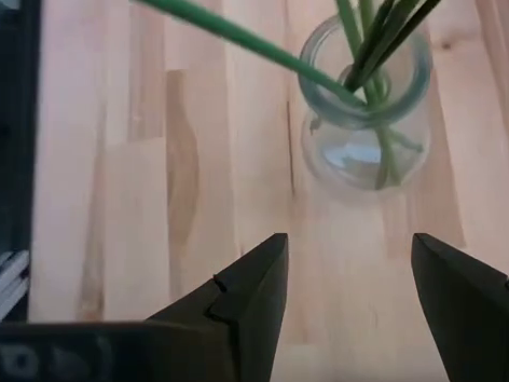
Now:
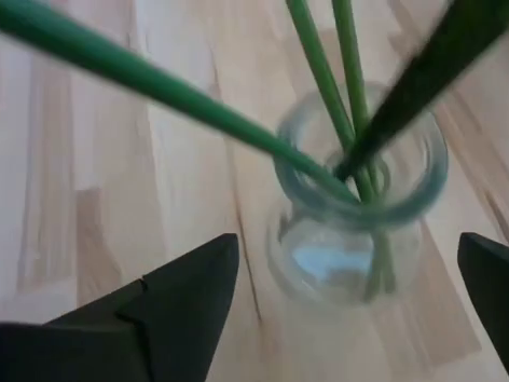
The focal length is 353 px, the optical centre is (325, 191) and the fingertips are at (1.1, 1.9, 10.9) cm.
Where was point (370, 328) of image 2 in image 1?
[375, 210]
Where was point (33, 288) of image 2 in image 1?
[138, 141]
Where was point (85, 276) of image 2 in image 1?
[172, 138]
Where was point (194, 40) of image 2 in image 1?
out of view
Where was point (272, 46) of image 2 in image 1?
out of view
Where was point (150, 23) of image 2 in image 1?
out of view
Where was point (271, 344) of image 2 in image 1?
[299, 213]
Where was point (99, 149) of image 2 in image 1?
[184, 40]
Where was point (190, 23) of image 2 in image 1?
out of view
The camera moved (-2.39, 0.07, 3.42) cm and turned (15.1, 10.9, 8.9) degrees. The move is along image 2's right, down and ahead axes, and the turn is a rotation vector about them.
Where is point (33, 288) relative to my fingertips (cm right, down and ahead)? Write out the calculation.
In image 1: (138, 141)
Lens distortion: small, but the parallax is too slight for a reliable depth
Depth by eye: about 17.4 cm
Right of the camera: about -14.6 cm
Down from the camera: about 4.9 cm
Offset = (right, down, depth) - fingertips = (-14.6, 4.9, 17.4) - (1.1, 1.9, 10.9) = (-15.7, 3.0, 6.5) cm
Between the fingers? no
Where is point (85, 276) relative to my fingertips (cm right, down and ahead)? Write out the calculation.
In image 1: (172, 138)
Lens distortion: small, but the parallax is too slight for a reliable depth
Depth by eye: about 17.7 cm
Right of the camera: about -12.2 cm
Down from the camera: about 4.4 cm
Offset = (right, down, depth) - fingertips = (-12.2, 4.4, 17.7) - (1.1, 1.9, 10.9) = (-13.3, 2.5, 6.8) cm
Between the fingers? no
